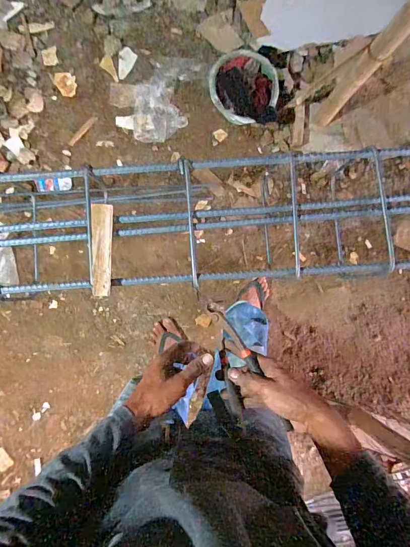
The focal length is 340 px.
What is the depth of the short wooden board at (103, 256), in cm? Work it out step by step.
Opposite edges: (101, 203), (101, 298)
Physical span ~ 14.8 cm
Span in pixels = 298 - 203 = 95 px
Distance = focal length * physical span / span in pixels = 340 * 14.8 / 95 = 53.0 cm
